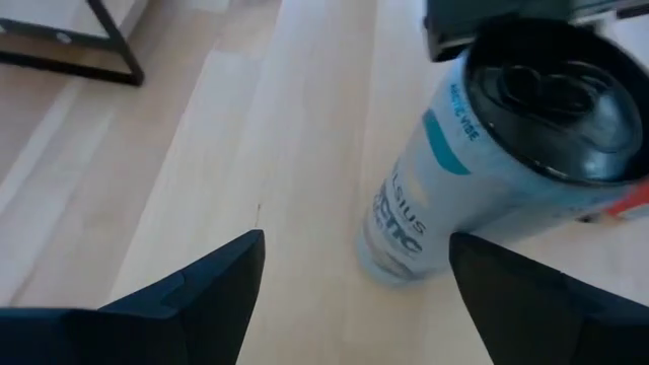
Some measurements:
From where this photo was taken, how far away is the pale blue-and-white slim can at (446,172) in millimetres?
About 100 mm.
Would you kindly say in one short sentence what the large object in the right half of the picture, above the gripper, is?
It is a Celsius drink can.
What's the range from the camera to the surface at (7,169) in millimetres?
Depth: 217 mm.
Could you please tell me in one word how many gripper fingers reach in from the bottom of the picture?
Two
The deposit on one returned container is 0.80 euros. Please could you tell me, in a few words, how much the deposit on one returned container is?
0.80 euros
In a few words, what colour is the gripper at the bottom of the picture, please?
Black or very dark
